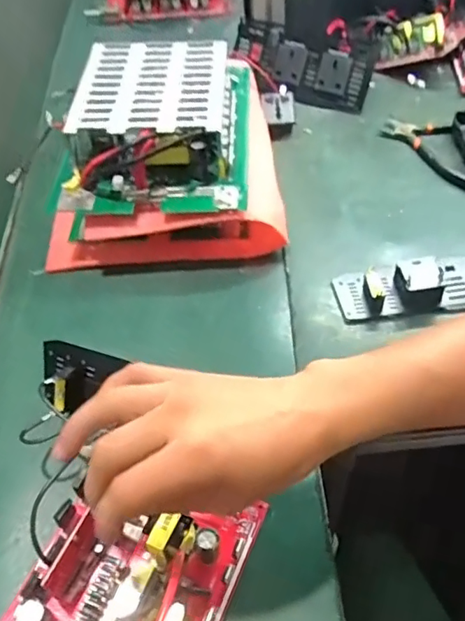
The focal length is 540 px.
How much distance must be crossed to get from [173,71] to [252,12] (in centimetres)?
23.0

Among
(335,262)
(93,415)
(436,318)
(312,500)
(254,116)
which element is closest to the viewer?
(93,415)

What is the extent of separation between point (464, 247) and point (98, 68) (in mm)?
405

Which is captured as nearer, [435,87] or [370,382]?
[370,382]

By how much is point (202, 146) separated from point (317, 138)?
0.22 m

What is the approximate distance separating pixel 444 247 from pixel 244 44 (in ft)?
1.31

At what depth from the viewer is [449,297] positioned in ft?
1.56

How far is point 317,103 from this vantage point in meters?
0.71

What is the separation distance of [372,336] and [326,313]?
0.153 feet

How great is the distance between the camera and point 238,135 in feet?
1.81

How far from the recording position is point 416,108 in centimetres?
67.9

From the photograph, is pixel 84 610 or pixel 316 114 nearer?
pixel 84 610

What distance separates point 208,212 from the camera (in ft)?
1.64

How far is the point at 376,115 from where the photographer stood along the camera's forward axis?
0.67m

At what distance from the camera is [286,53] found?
2.228 ft

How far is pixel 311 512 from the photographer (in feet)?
1.21

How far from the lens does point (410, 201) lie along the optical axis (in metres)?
0.57

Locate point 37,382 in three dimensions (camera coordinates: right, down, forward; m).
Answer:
(-0.164, 0.061, 0.454)

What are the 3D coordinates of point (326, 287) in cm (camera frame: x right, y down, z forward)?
(8.9, -2.1, 50.5)

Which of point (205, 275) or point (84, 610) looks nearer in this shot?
point (84, 610)

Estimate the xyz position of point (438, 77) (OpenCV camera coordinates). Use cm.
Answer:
(26.3, -29.5, 70.4)

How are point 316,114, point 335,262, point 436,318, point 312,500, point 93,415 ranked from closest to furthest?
point 93,415
point 312,500
point 436,318
point 335,262
point 316,114

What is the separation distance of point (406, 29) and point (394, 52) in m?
0.03
